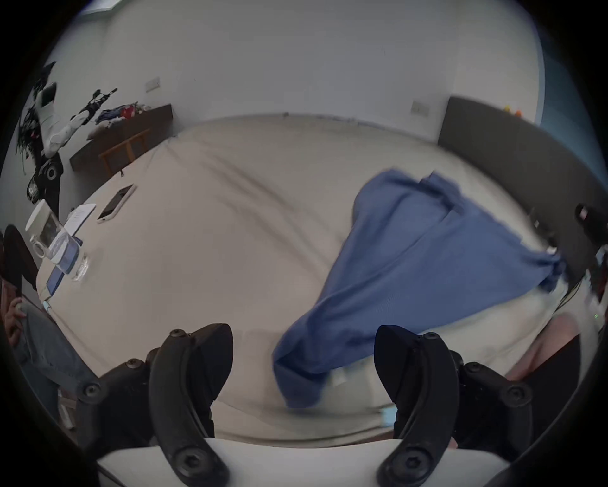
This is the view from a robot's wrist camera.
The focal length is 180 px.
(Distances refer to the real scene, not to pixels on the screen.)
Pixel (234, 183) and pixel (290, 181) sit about 10cm from each other.
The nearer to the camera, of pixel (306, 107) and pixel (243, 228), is pixel (243, 228).
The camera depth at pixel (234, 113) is 105cm.
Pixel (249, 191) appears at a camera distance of 28cm.
